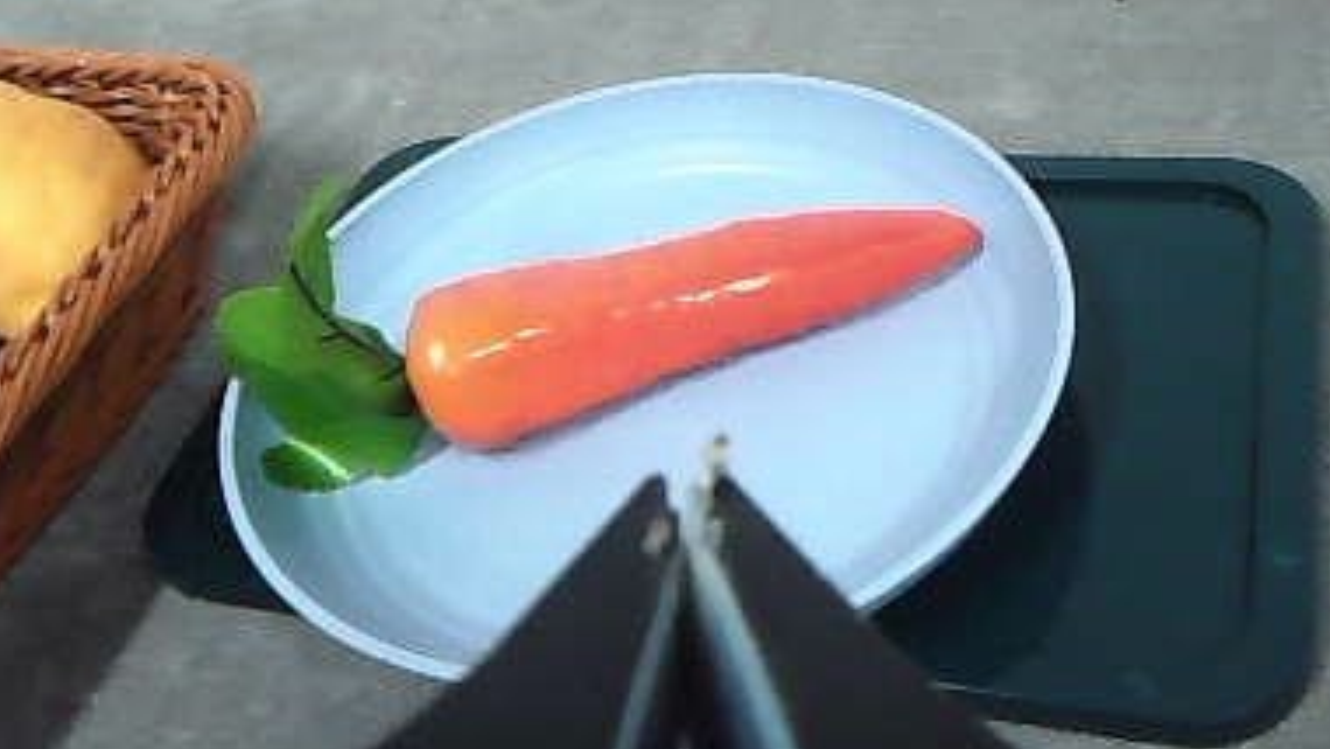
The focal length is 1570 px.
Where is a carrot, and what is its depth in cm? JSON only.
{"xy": [523, 348], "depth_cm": 35.6}
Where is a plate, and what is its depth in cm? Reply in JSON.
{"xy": [880, 428], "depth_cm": 35.9}
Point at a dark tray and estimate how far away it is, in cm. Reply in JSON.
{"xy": [1135, 586], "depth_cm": 32.2}
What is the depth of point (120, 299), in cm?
37.7
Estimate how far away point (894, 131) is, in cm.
40.9
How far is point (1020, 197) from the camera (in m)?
0.373
